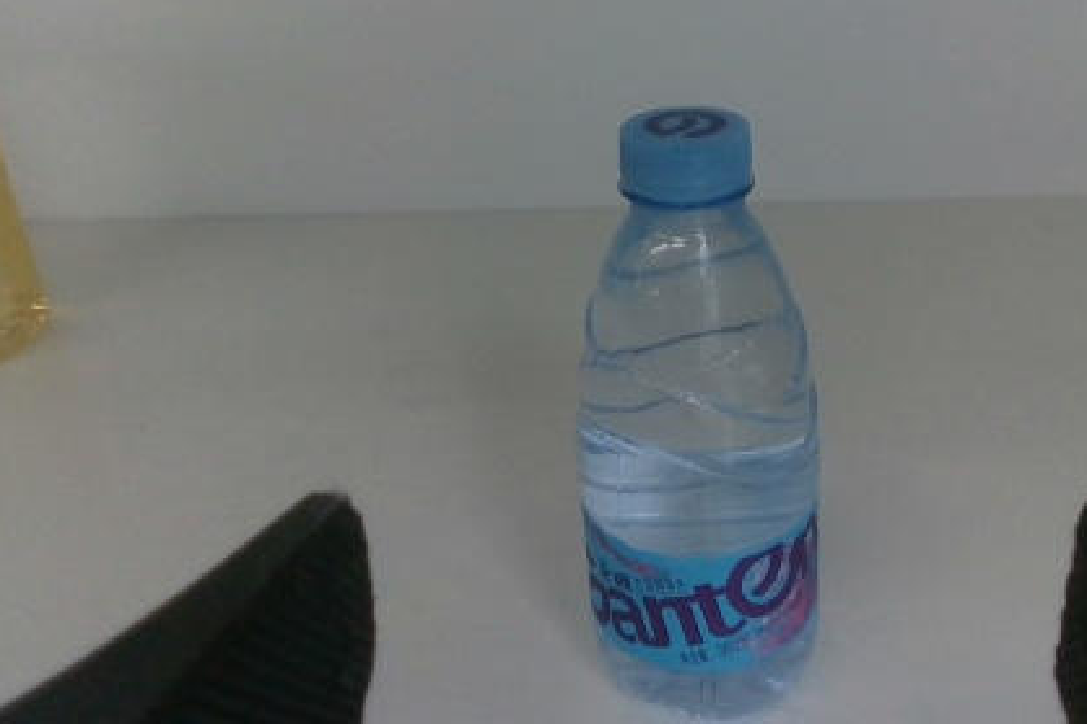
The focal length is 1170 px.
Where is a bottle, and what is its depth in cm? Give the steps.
Pixel: (696, 387)
Edge pixels: (579, 413), (815, 413)
Size in the image = 815 − 579 = 236 px
Actual size ≈ 5.9 cm
Depth = focal length × actual size ÷ size in the image = 1170 × 5.9 ÷ 236 = 29.2 cm
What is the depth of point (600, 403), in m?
0.28
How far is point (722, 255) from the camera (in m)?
0.26
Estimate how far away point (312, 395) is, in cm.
48.2
